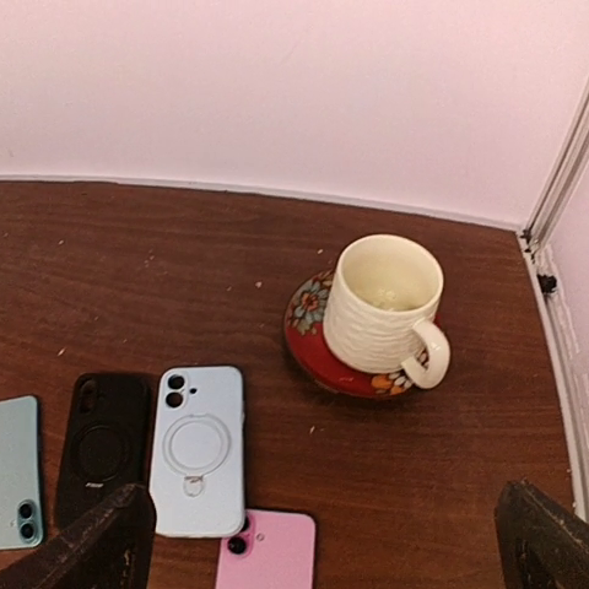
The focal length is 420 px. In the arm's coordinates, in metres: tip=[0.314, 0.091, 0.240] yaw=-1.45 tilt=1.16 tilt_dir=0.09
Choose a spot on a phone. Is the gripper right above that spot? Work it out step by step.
Phone: pixel (196, 479)
Going straight down, the gripper lands at: (308, 573)
Gap right in the image: about -0.086 m
Gap up in the image: about 0.069 m
Image right, in the arm's axes = (cos(yaw), sin(yaw)) = (cos(-1.45), sin(-1.45)) = (0.121, -0.993)
Image up, in the arm's axes = (-sin(yaw), cos(yaw)) = (0.993, 0.121)
Move = gap right * image right + gap up * image up = -0.086 * (0.121, -0.993) + 0.069 * (0.993, 0.121) = (0.058, 0.094) m
Target = tip + move = (0.314, 0.091) + (0.058, 0.094) = (0.372, 0.185) m
Length of the move = sqrt(0.058^2 + 0.094^2) = 0.110 m
Lined up (within 0.02 m)? 0.110 >= 0.02, so no
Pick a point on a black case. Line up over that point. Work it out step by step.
Black case: pixel (104, 454)
Going straight down, the gripper lands at: (308, 573)
Gap right in the image: about -0.170 m
Gap up in the image: about 0.081 m
Image right, in the arm's axes = (cos(yaw), sin(yaw)) = (cos(-1.45), sin(-1.45)) = (0.121, -0.993)
Image up, in the arm's axes = (-sin(yaw), cos(yaw)) = (0.993, 0.121)
Move = gap right * image right + gap up * image up = -0.170 * (0.121, -0.993) + 0.081 * (0.993, 0.121) = (0.060, 0.179) m
Target = tip + move = (0.314, 0.091) + (0.060, 0.179) = (0.374, 0.270) m
Length of the move = sqrt(0.060^2 + 0.179^2) = 0.189 m
Lined up before the move (within 0.02 m)? 0.189 >= 0.02, so no
